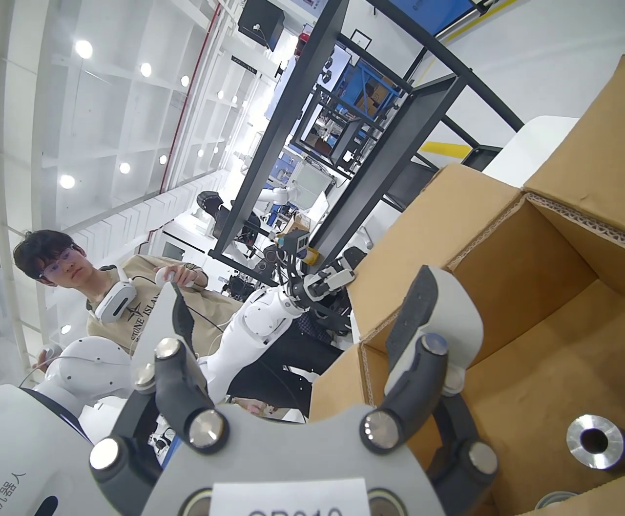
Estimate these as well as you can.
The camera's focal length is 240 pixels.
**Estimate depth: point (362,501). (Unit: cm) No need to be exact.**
~5 cm.

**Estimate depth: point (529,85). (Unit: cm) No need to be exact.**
~124 cm.

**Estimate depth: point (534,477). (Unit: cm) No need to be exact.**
~20 cm.

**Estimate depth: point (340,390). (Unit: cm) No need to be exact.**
~29 cm.

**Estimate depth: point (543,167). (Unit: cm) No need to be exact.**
~18 cm.

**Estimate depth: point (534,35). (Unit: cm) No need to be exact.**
~134 cm.

